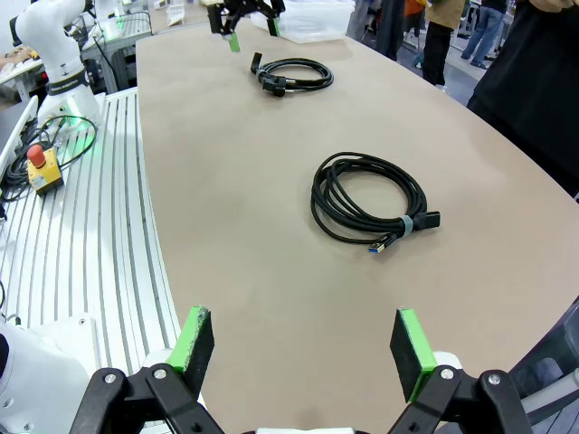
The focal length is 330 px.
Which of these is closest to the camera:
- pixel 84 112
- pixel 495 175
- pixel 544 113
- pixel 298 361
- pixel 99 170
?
pixel 298 361

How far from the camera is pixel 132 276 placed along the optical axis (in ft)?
1.537

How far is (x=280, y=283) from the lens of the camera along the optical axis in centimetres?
30.2

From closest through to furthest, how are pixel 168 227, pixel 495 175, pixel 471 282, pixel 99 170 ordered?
1. pixel 471 282
2. pixel 168 227
3. pixel 495 175
4. pixel 99 170

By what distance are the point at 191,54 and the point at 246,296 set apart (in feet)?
2.284

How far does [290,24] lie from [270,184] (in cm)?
58.1

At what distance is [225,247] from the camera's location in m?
0.328

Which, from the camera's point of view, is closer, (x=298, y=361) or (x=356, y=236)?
(x=298, y=361)

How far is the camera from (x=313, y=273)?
30.9 cm

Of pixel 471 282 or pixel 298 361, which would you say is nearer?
pixel 298 361

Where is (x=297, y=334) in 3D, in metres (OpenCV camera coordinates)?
(0.005, 0.094, 0.267)

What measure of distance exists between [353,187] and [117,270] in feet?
1.253

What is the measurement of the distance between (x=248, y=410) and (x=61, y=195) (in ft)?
2.062

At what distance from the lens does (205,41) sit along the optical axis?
81.0 cm

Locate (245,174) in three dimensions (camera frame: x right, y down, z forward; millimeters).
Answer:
(-57, -63, 406)

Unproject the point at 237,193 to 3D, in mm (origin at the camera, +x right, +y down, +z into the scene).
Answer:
(-63, -35, 380)

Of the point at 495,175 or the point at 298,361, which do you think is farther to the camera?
the point at 495,175

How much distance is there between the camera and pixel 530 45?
1.532 ft

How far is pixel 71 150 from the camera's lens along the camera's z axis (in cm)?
70.3

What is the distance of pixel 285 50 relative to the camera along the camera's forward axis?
739mm

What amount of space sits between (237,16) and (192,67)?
0.199m

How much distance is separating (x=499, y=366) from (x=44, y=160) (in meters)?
0.844

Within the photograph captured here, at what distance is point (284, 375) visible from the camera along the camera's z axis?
24.3 cm
